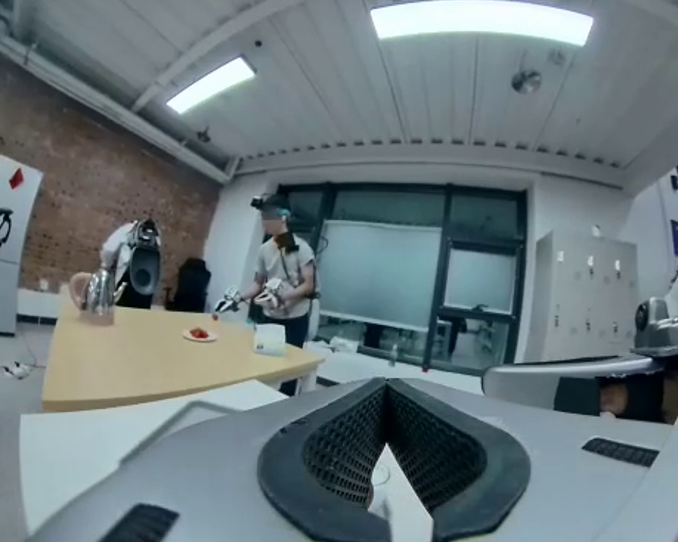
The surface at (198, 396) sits 0.5 metres from the camera.
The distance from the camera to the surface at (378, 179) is 2.7 metres.
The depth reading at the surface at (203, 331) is 0.9 metres.
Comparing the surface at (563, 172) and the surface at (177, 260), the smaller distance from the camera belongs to the surface at (563, 172).
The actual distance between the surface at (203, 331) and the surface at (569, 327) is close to 2.3 metres.
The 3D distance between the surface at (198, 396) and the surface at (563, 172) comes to 3.1 metres.
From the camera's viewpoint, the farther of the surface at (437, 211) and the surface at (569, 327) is the surface at (437, 211).
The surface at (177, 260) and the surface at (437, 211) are 3.8 metres apart.
